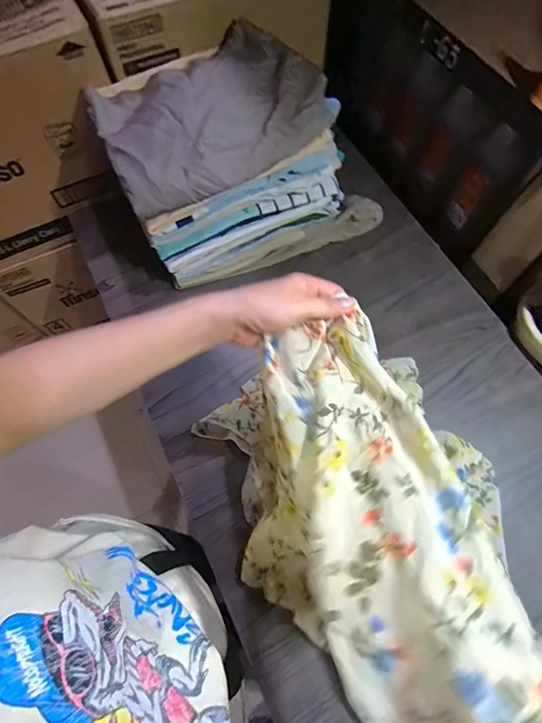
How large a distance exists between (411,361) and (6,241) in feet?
2.616

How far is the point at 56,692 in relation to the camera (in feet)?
0.627

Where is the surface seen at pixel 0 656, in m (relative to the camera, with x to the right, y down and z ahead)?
(-0.124, 0.136, 0.182)

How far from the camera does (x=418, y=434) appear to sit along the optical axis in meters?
0.323

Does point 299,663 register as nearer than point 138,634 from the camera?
No

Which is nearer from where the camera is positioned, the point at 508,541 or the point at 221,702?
the point at 221,702

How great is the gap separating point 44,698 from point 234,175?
575 mm

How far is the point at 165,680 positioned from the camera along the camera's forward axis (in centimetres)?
28.2

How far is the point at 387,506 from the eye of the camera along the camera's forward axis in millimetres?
296

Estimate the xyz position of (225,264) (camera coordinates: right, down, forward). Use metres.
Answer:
(-0.082, -0.174, 0.711)

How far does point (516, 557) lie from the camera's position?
0.543m

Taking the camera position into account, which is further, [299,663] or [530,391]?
[530,391]

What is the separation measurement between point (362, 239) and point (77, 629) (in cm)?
71.2

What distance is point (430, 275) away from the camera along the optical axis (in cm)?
72.2

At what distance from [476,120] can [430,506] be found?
879 mm

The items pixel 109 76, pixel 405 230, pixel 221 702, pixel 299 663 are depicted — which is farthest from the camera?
pixel 405 230

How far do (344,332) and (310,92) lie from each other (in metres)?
0.413

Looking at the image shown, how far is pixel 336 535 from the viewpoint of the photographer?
293 mm

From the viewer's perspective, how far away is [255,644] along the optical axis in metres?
0.506

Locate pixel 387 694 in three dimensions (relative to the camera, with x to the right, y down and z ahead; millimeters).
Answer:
(75, 214, 254)

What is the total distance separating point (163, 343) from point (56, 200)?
590 mm

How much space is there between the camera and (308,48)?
2.341 feet

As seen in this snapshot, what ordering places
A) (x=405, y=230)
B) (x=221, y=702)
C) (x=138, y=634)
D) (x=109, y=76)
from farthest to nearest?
1. (x=405, y=230)
2. (x=109, y=76)
3. (x=221, y=702)
4. (x=138, y=634)
